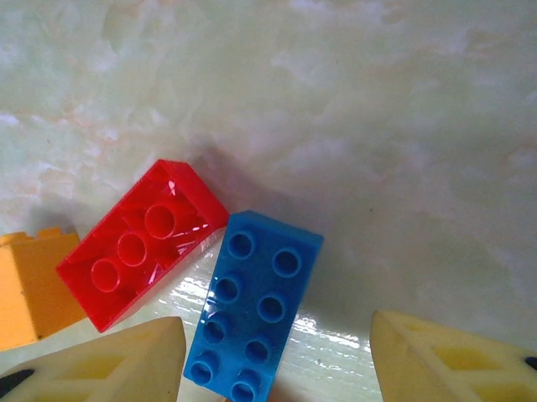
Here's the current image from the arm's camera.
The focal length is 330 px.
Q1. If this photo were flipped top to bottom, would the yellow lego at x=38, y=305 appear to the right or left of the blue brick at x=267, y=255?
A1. left

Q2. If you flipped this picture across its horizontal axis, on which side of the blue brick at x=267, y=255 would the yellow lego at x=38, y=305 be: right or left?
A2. left

